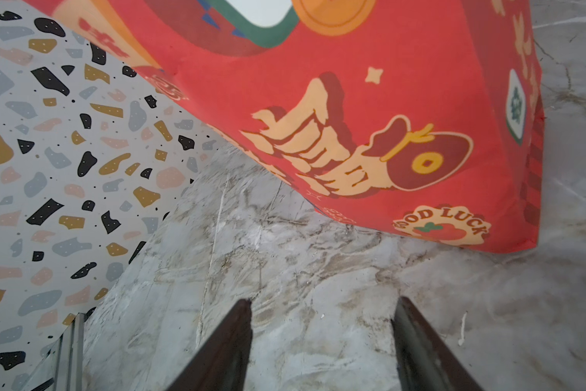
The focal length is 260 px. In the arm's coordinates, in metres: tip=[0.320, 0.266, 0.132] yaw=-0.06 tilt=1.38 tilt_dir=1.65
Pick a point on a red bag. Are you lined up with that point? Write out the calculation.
Red bag: pixel (349, 50)
Spot straight below the gripper: (428, 386)
Offset right in the picture ≈ 0.045 m, after correcting for the viewing angle (in raw pixels, the point is left of the landing spot)
Offset up in the picture ≈ 0.052 m
Picture right, in the arm's axes = (cos(yaw), sin(yaw)) = (cos(-0.06), sin(-0.06)) = (0.998, -0.060)
Picture up, in the arm's axes = (-sin(yaw), cos(yaw)) = (0.060, 0.998)
Move = offset right * picture right + offset up * picture up = 0.045 * (0.998, -0.060) + 0.052 * (0.060, 0.998) = (0.048, 0.049) m
Target = tip + move = (0.320, 0.266) + (0.048, 0.049) = (0.368, 0.315) m
Length of the move = sqrt(0.048^2 + 0.049^2) = 0.069 m
Lined up (within 0.02 m)? 0.069 >= 0.02, so no
